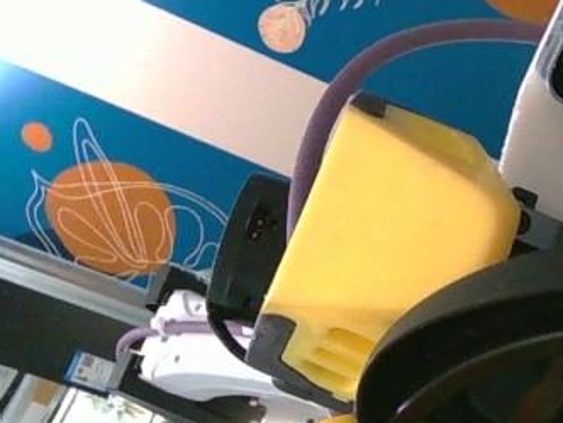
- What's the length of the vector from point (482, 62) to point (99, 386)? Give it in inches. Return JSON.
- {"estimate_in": 28.5}
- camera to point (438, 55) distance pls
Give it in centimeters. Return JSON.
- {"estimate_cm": 67.0}
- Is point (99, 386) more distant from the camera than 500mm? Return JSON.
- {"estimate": true}
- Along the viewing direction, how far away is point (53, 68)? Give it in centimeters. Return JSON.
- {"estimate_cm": 76.0}
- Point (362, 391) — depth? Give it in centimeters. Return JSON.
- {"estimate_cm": 8.2}
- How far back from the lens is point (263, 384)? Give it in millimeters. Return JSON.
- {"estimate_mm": 375}
